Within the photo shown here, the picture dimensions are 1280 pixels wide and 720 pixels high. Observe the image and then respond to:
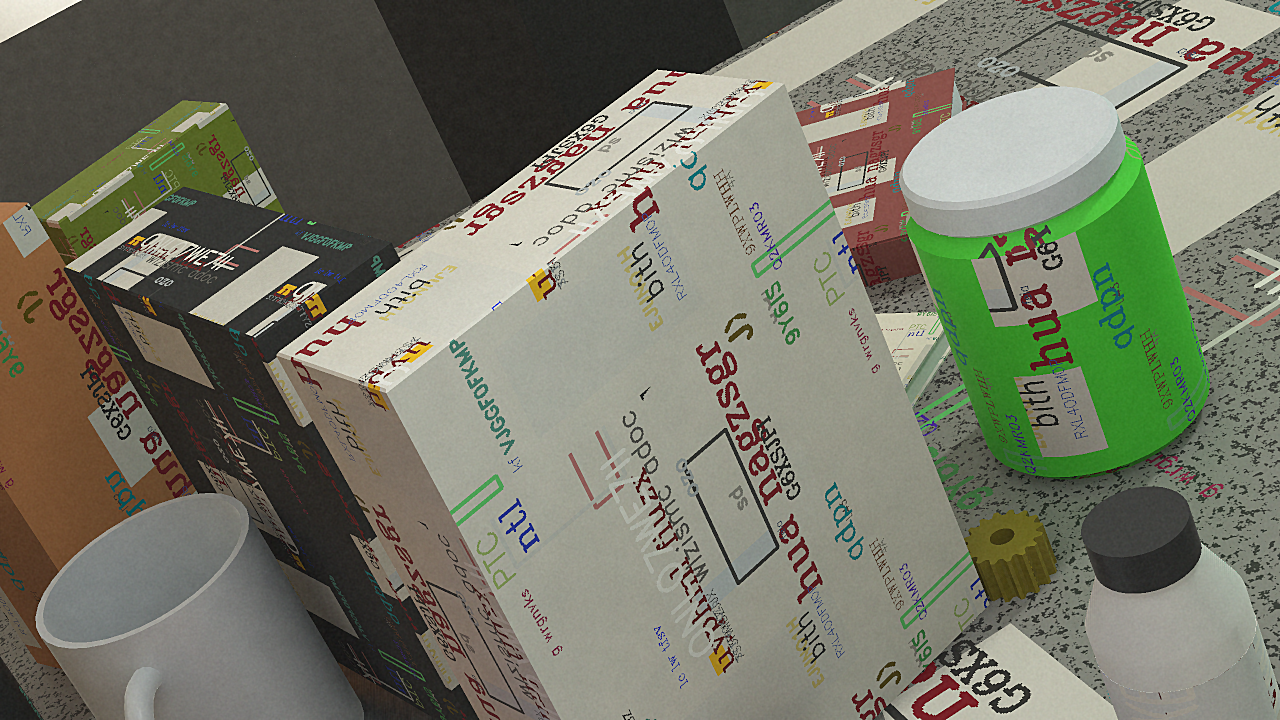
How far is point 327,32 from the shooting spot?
4.200 m

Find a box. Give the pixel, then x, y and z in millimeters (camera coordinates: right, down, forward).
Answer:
[648, 432], at (3, 22, 650)

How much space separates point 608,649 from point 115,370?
345mm

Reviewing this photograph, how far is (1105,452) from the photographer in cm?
78.4

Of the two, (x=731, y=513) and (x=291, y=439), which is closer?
(x=731, y=513)

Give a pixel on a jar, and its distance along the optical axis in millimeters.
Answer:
(1054,282), 749 millimeters

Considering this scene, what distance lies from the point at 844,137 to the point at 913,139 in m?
0.043

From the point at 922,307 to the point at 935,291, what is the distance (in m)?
0.162

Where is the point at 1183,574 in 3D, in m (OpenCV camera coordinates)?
(0.146, 0.058, 0.591)

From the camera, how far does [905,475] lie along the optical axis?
28.40 inches

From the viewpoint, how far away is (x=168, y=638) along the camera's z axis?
770mm

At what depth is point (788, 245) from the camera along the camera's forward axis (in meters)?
0.672

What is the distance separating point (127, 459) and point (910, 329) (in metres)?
0.333

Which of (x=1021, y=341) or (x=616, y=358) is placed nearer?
(x=616, y=358)

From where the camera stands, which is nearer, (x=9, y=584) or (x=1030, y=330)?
(x=1030, y=330)

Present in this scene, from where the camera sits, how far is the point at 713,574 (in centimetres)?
67.6

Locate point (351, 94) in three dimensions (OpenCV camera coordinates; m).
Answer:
(-0.507, -0.466, 3.853)

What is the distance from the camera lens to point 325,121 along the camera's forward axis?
3.789 metres

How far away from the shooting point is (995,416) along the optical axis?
79.7cm
